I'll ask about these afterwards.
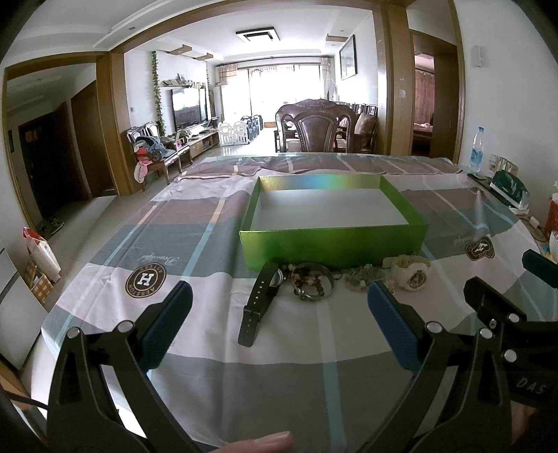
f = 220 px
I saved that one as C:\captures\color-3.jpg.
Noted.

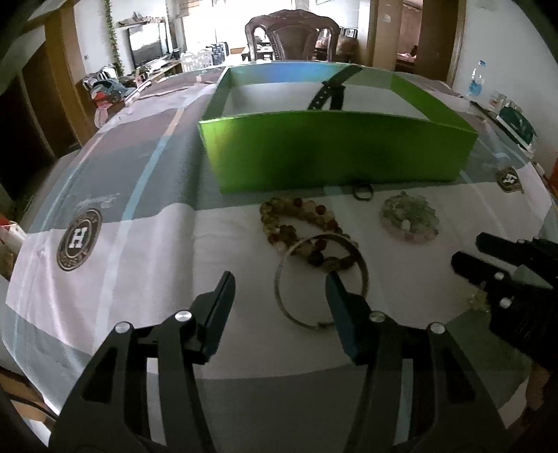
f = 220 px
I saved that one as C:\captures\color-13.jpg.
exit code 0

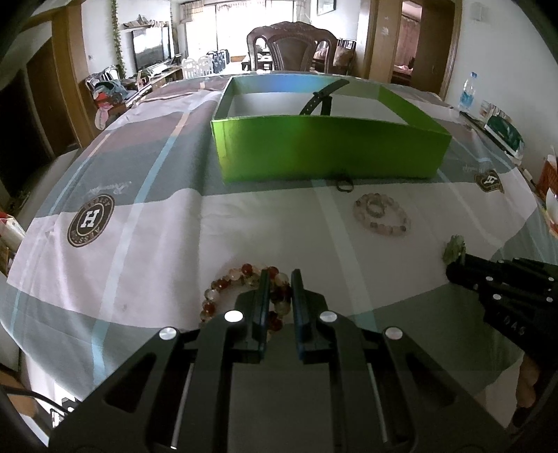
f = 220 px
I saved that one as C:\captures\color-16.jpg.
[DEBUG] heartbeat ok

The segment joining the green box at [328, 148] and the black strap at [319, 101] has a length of 3.0 inches.
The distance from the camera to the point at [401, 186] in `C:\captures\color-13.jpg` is 7.5 inches.
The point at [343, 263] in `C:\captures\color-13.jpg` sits 5.6 inches from the camera.
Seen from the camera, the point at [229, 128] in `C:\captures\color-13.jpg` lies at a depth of 5.3 inches.
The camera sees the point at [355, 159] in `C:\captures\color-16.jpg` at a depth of 8.2 inches.
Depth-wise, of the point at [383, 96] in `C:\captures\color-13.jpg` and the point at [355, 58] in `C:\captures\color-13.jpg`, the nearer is the point at [383, 96] in `C:\captures\color-13.jpg`.
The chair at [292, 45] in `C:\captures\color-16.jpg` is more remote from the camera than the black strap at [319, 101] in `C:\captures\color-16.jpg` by 22.7 inches.
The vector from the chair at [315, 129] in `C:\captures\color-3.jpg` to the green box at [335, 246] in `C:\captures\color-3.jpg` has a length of 39.1 inches.
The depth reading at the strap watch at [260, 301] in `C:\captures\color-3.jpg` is 9.1 inches.
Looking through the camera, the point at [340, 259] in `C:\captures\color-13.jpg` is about 5.7 inches away.
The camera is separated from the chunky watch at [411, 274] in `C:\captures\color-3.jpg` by 9.4 inches.
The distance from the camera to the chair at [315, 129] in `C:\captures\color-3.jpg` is 43.5 inches.
